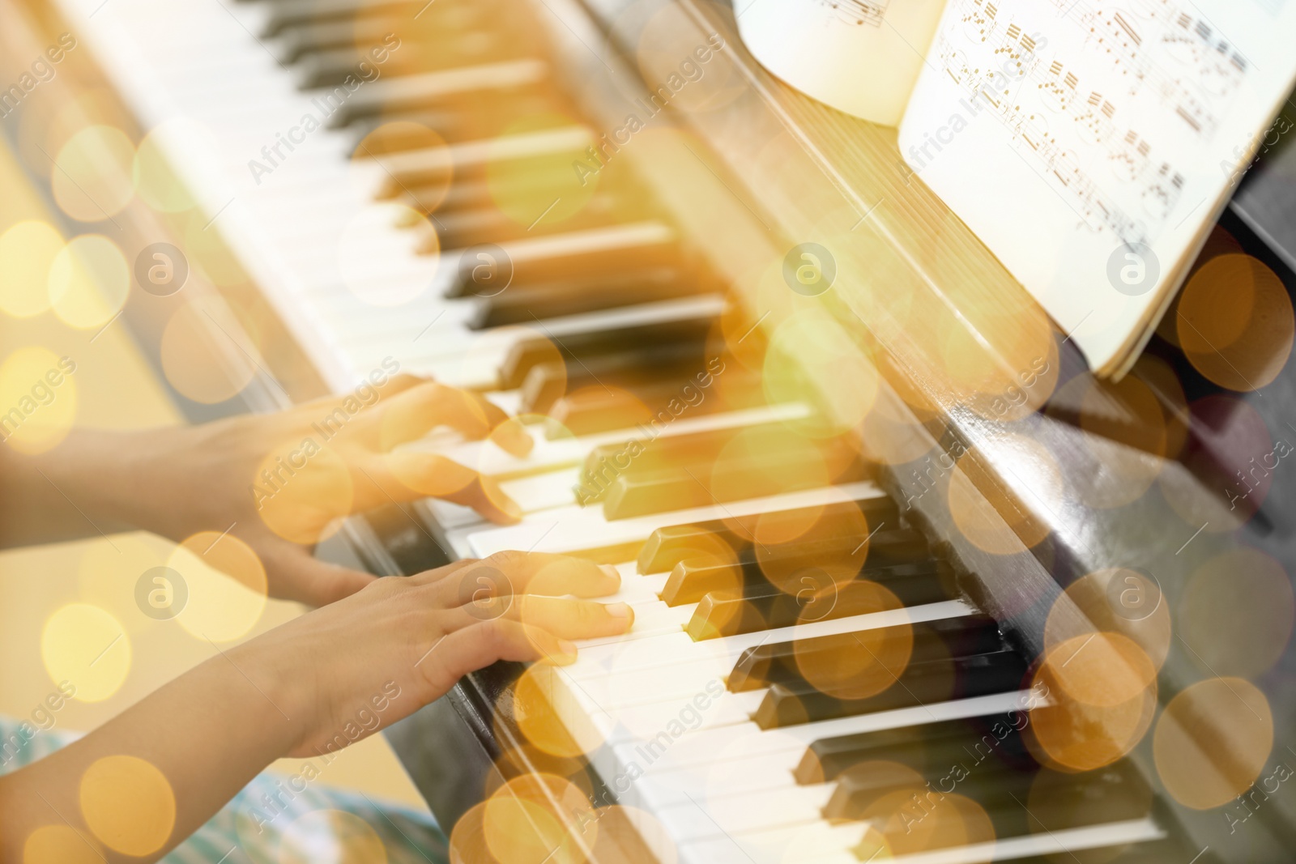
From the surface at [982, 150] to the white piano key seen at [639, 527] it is 16.3 cm.
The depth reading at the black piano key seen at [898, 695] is 39.2 cm.
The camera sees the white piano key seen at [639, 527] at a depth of 44.8 cm.
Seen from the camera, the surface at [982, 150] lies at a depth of 38.9 cm.
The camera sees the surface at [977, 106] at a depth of 38.7 cm.
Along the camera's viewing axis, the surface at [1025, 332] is 38.4 cm out.
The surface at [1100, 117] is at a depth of 35.5 cm.
